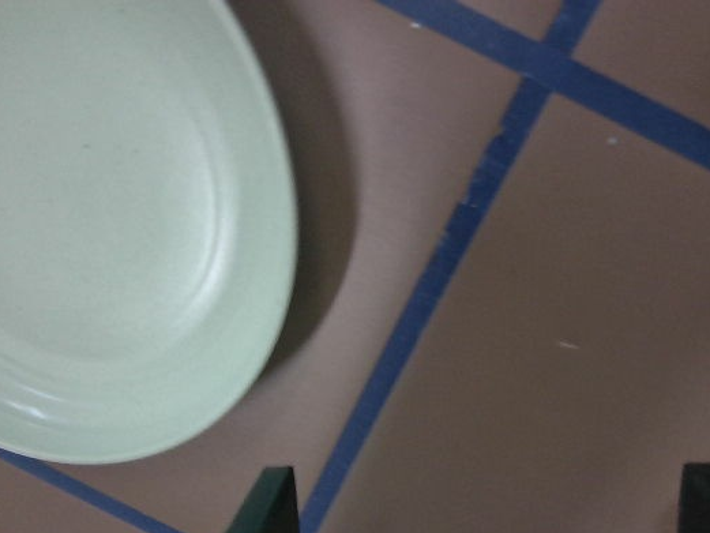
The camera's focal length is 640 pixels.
Question: Which way is the mint-green plate at column 146, row 210 from the fingertips, left or right, and how far? In centimeters, please.
Answer: 11 centimetres left

Question: How far does the arm still need to advance before the fingertips are even with the mint-green plate at column 146, row 210? In centimeters, please.
Answer: ~6 centimetres

